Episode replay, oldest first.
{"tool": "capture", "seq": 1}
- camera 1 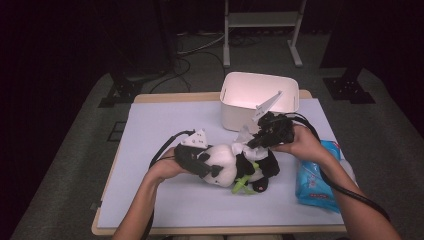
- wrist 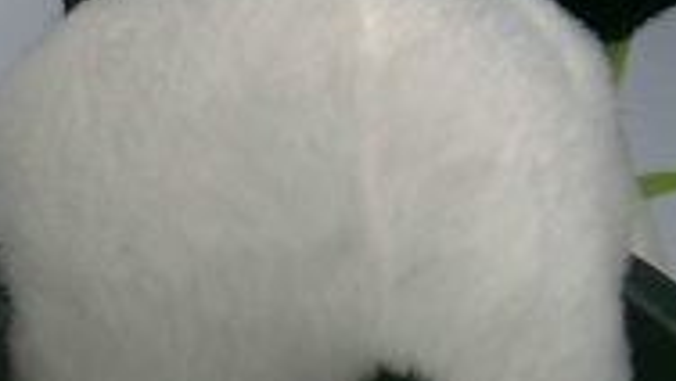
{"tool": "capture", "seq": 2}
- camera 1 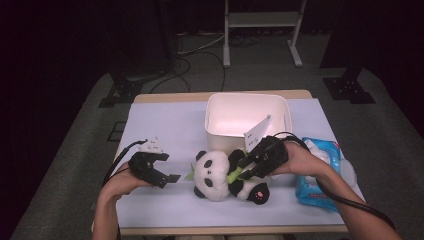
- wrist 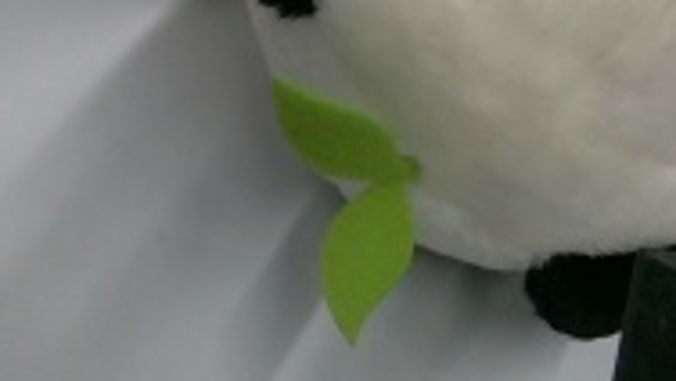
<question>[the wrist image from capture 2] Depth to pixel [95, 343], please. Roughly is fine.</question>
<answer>Depth: 185mm.</answer>
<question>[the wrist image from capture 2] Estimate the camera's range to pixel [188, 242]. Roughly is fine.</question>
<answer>203mm from the camera.</answer>
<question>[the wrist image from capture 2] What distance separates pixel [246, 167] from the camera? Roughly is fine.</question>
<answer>It's about 217mm away.</answer>
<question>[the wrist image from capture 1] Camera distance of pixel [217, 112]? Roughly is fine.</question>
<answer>Around 79mm.</answer>
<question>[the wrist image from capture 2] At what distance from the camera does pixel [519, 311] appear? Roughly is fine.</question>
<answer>Maybe 213mm.</answer>
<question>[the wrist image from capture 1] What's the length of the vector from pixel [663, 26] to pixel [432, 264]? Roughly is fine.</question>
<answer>Approximately 271mm.</answer>
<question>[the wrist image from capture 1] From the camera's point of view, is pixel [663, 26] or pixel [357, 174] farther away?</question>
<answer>Pixel [663, 26] lies farther out.</answer>
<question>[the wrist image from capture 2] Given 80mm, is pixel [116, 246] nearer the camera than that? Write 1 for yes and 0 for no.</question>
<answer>0</answer>
